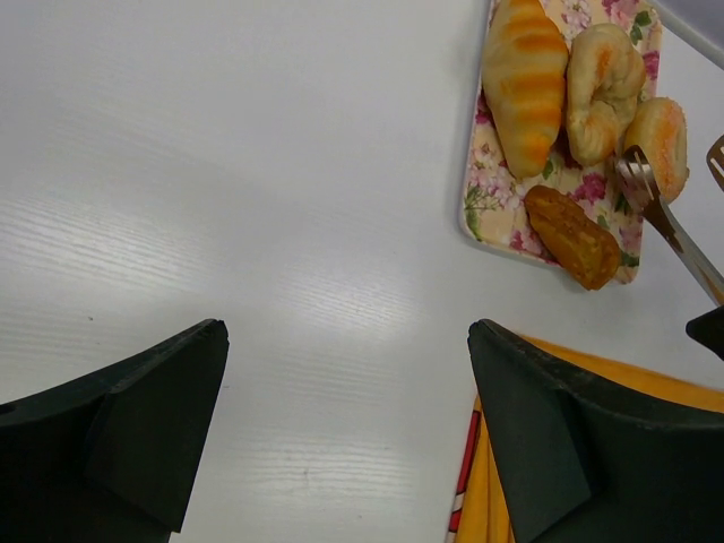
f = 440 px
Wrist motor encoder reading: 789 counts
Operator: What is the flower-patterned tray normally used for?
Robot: It is normally used for holding or serving food.
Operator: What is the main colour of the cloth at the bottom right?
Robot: The cloth is mainly orange-yellow.
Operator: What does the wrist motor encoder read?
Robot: The wrist motor encoder reads 789 counts.
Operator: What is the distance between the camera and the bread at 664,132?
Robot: Roughly 376 mm
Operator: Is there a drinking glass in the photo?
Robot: No, there is no drinking glass in the photo.
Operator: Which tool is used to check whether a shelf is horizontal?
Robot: A spirit level
